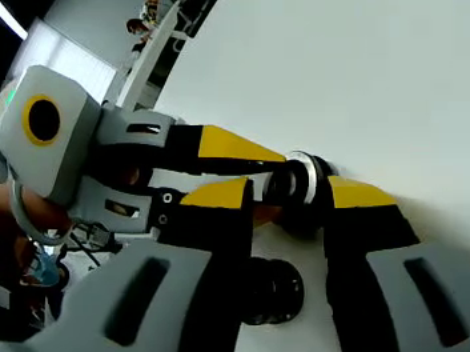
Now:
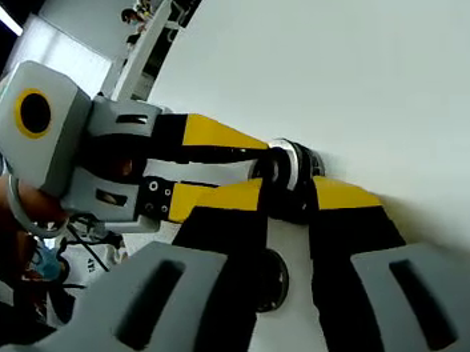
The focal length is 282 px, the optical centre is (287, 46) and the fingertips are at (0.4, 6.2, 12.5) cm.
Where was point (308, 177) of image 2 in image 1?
[324, 183]
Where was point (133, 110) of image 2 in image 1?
[145, 119]
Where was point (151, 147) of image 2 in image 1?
[164, 158]
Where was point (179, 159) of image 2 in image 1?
[192, 170]
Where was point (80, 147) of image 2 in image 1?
[88, 155]
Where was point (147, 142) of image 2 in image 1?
[159, 152]
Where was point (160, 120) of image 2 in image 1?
[173, 131]
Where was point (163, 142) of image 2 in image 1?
[177, 152]
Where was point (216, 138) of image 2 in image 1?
[233, 150]
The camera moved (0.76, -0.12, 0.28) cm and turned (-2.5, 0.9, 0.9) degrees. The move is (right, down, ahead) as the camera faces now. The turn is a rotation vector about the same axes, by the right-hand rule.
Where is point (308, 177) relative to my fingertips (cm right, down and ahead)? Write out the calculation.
Match in image 1: (324, 183)
Lens distortion: too large to triangulate
Estimated depth: about 11.7 cm
Right of the camera: about 0.9 cm
Down from the camera: about 5.9 cm
From the fingertips = (right, down, depth) - fingertips = (0.9, 5.9, 11.7) - (0.4, 6.2, 12.5) = (0.5, -0.3, -0.8) cm
Would closing now pinch that exact spot? yes
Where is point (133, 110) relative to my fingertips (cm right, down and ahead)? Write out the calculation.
Match in image 1: (145, 119)
Lens distortion: too large to triangulate
Estimated depth: about 15.0 cm
Right of the camera: about -9.3 cm
Down from the camera: about 3.8 cm
From the fingertips = (right, down, depth) - fingertips = (-9.3, 3.8, 15.0) - (0.4, 6.2, 12.5) = (-9.7, -2.4, 2.5) cm
Would closing now pinch that exact spot? no
